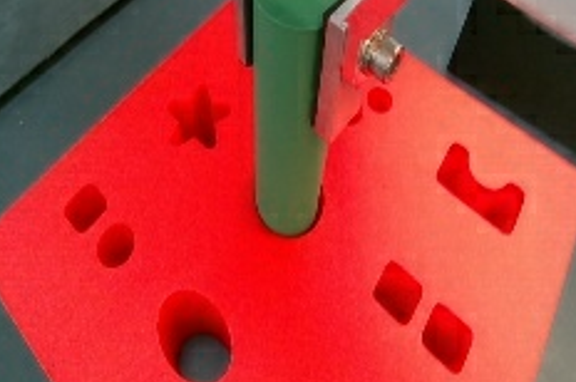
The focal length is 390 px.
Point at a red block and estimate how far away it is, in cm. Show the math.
Position in the image: (408, 328)
Endpoints: (26, 195), (541, 344)
Apparent size = sqrt((541 - 26)^2 + (344 - 195)^2) = 536 px
True size: about 25.0 cm
Depth = focal length * true size / apparent size = 390 * 25.0 / 536 = 18.2 cm
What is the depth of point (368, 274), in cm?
18.1
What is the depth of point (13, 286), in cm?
17.7
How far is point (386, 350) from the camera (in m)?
0.166
